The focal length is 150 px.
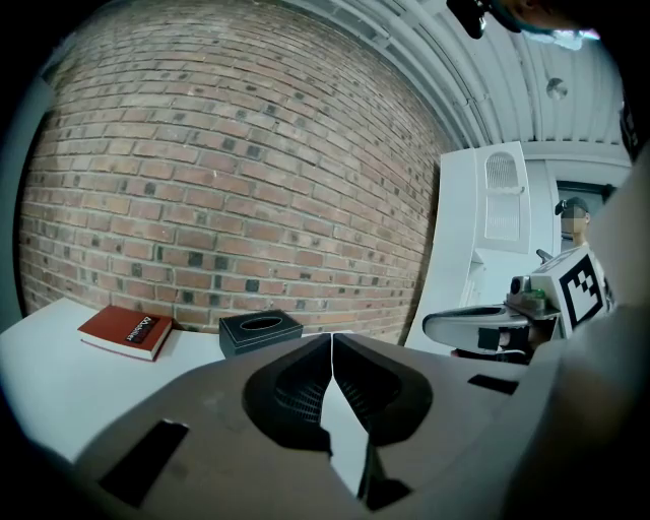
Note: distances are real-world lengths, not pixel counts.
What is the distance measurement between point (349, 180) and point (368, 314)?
0.618 meters

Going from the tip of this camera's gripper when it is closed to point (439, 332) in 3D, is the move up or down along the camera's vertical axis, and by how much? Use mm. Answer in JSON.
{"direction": "down", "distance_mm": 21}

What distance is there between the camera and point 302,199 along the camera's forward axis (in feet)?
1.572

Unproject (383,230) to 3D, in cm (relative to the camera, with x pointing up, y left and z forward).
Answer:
(13.9, -26.1, 68.4)

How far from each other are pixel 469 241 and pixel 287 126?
0.993m

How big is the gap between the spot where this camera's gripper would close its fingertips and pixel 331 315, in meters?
0.535

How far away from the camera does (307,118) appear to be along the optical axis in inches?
16.78

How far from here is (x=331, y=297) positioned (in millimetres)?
600

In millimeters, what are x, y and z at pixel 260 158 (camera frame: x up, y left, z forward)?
(303, 201, 391)

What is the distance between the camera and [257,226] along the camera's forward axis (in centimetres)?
42.7

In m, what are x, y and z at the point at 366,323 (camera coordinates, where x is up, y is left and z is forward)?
(-0.323, -0.195, 0.729)

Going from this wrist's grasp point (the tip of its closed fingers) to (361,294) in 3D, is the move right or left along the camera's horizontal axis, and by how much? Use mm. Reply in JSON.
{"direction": "right", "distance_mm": 144}

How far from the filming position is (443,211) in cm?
79.3

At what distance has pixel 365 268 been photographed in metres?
0.664

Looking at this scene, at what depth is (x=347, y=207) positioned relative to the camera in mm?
571

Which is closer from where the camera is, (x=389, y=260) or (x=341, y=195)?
(x=341, y=195)

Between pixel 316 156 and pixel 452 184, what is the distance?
86.9 cm

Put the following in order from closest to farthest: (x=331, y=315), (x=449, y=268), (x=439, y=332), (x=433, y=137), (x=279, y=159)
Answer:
(x=439, y=332) → (x=279, y=159) → (x=331, y=315) → (x=449, y=268) → (x=433, y=137)

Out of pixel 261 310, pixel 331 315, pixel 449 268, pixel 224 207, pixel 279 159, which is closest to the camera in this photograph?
pixel 224 207

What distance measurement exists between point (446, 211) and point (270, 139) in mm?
984

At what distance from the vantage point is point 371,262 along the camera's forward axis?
67.7 cm

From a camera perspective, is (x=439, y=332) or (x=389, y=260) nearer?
(x=439, y=332)

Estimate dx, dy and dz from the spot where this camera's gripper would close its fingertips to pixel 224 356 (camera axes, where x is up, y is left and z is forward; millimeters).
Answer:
(-199, 272, 203)

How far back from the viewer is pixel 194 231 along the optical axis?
33.9 cm

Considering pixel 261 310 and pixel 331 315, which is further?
pixel 331 315

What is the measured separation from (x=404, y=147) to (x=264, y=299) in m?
1.006

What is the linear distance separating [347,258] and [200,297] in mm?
527
